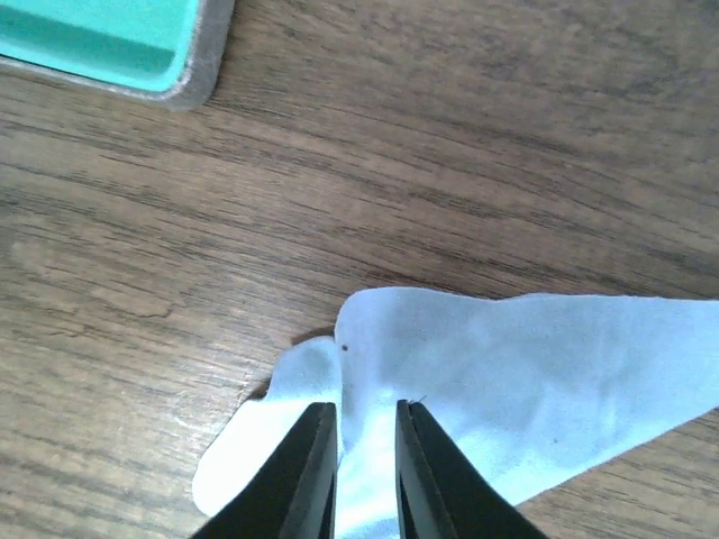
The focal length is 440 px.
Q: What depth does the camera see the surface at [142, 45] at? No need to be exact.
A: 11cm
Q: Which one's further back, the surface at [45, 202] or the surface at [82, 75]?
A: The surface at [45, 202]
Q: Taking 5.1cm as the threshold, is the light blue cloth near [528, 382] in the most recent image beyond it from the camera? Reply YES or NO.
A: YES
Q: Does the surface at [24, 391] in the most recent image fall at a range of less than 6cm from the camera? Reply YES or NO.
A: NO
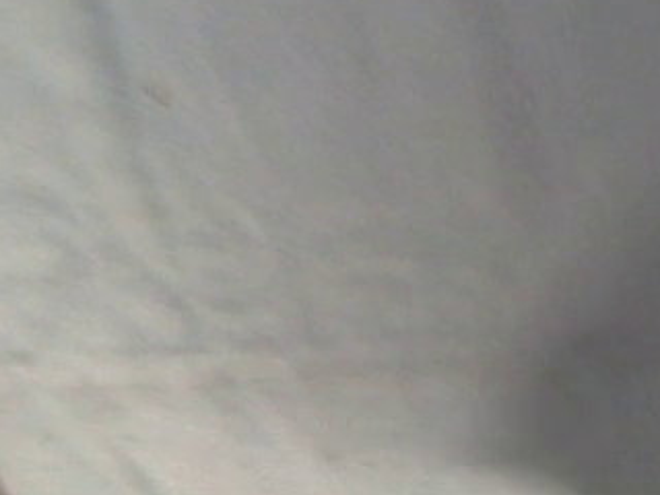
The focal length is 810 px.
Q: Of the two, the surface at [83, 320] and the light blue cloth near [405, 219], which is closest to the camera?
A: The light blue cloth near [405, 219]
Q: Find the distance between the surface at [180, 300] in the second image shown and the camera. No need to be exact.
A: 12cm
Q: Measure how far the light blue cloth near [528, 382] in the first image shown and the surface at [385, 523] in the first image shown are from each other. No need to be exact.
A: 5cm
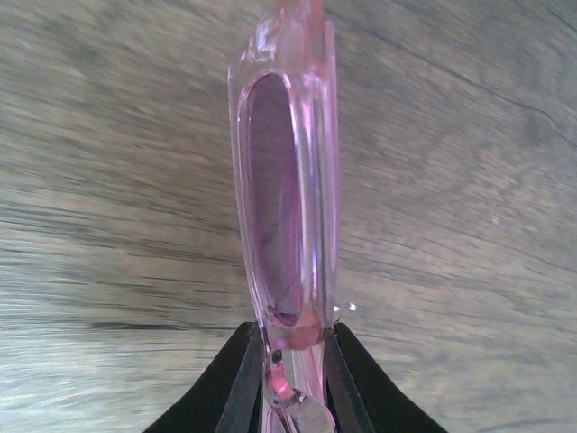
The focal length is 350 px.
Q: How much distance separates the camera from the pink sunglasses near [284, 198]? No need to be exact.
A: 10cm
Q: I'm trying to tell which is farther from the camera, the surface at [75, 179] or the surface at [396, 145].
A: The surface at [396, 145]
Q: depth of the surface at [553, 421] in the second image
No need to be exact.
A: 10cm
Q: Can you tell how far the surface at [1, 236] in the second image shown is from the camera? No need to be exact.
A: 13cm
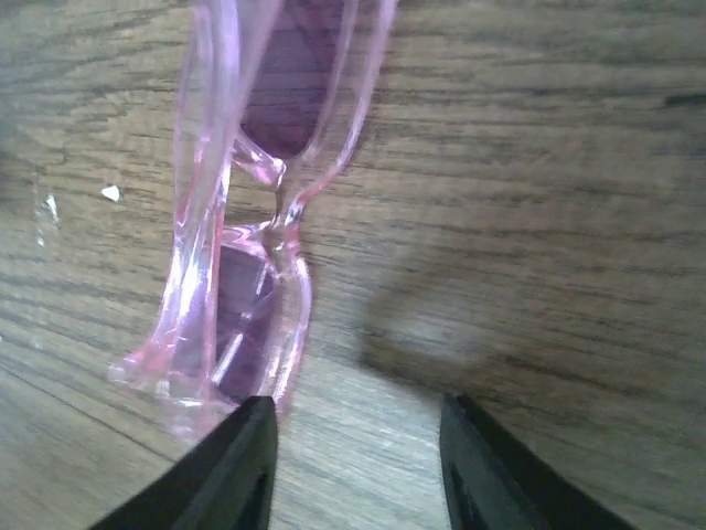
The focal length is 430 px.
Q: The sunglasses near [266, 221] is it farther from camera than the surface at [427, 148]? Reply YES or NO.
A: YES
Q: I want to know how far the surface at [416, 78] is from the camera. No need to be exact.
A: 9cm
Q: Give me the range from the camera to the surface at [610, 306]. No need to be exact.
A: 8cm
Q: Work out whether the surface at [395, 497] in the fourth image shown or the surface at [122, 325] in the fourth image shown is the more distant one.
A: The surface at [122, 325] in the fourth image shown
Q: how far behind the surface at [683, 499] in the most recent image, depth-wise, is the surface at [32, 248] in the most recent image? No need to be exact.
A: 9cm
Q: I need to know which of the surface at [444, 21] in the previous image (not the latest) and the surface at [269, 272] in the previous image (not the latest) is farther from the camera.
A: The surface at [444, 21] in the previous image (not the latest)
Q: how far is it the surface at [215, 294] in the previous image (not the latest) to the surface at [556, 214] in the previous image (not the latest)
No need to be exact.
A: 18cm
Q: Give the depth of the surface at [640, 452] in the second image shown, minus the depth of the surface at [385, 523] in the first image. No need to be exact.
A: -2cm
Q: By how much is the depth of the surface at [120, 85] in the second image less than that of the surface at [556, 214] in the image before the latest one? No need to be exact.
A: 6cm
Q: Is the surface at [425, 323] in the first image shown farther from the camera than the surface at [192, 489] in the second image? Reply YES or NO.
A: NO
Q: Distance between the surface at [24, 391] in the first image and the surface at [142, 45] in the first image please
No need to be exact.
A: 10cm
